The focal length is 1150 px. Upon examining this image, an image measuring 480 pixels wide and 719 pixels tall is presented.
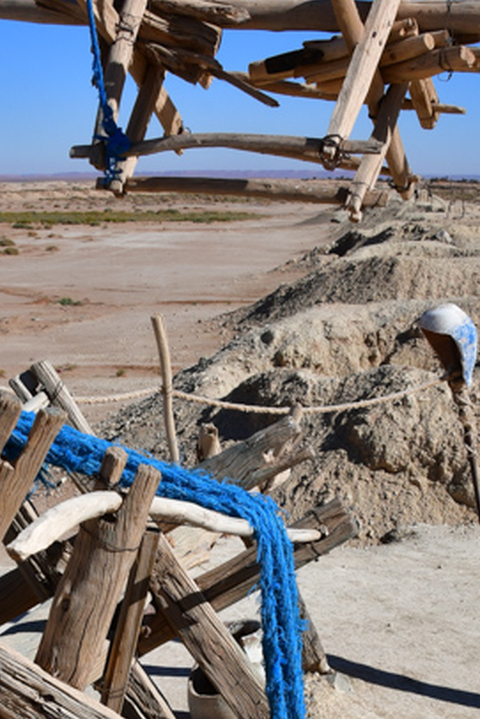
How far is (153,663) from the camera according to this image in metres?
6.24

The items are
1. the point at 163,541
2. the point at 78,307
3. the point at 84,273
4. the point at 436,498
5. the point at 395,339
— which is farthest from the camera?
the point at 84,273

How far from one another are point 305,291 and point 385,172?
35.4 ft

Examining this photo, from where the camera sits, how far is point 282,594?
3776 millimetres

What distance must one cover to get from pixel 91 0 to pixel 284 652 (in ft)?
9.29

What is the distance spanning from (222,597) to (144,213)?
2477 inches

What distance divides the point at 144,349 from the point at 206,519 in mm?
17043

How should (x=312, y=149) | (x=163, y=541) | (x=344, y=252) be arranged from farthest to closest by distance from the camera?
1. (x=344, y=252)
2. (x=312, y=149)
3. (x=163, y=541)

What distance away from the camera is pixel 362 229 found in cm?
2178

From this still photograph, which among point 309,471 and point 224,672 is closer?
point 224,672

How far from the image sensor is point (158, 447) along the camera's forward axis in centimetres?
1201

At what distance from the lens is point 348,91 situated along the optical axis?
467 cm

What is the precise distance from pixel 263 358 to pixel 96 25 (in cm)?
770

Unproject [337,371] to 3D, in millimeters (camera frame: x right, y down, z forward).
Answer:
(1053, 143, 12560)

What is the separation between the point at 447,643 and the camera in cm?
636

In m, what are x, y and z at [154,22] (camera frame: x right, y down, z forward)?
(-0.37, -1.43, 5.30)

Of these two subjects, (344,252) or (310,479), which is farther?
(344,252)

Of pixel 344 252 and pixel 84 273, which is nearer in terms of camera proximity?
pixel 344 252

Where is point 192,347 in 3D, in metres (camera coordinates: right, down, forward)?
(-0.80, -0.16, 19.58)

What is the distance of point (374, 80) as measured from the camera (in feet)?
17.1

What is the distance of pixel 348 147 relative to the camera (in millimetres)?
4627

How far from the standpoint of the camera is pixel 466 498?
1005 centimetres

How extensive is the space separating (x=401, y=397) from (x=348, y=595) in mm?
3133
